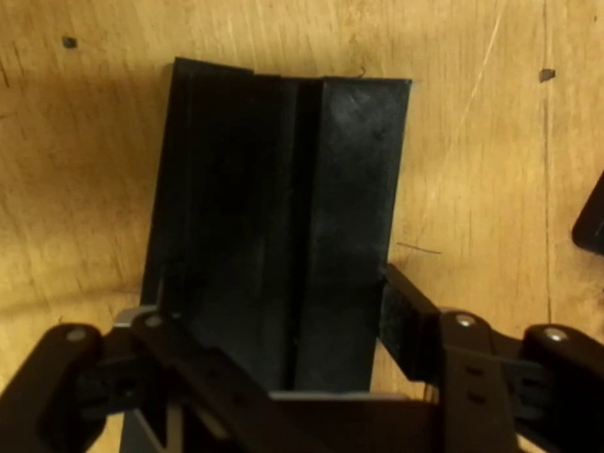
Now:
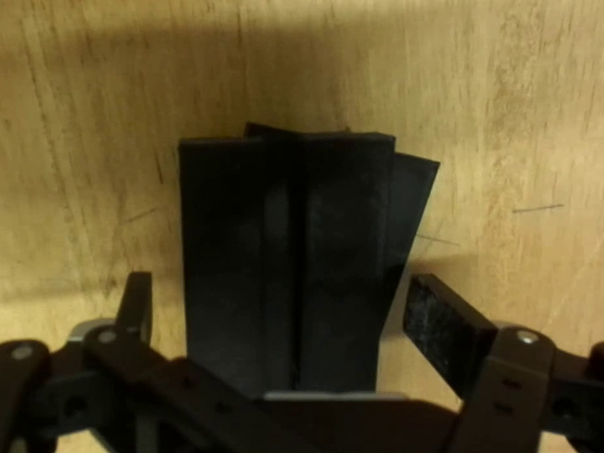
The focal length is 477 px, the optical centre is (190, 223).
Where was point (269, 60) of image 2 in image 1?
out of view
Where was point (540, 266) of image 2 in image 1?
[413, 147]
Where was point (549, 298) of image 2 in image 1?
[427, 181]
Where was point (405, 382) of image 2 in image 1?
hidden
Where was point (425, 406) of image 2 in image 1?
on the gripper
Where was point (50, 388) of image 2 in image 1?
on the gripper
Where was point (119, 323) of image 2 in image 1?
on the gripper
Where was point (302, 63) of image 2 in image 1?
out of view
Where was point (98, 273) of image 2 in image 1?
out of view
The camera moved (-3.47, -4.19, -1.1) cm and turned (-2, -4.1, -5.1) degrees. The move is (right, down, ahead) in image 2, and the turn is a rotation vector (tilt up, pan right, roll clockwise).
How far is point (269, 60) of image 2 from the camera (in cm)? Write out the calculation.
Same point in image 1: out of view, so can't triangulate
Depth ≈ 16.0 cm
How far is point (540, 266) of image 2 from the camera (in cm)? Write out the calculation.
Same point in image 1: (413, 147)
Lens distortion: small
Without the rotation = (413, 147) rotated by (2, 4.1, 5.1) degrees = (464, 149)
Disparity in y = 149 − 266 = -117 px
Pixels from centre = 149 − 223 = -74 px
Depth = (focal length × move down − pixels from centre × move ahead) / disparity = (477 × (-4.19) − (-74) × (-1.1)) / (-117) = (-1998.63 − 81.4) / (-117) = -2080.03 / (-117) = 17.8 cm
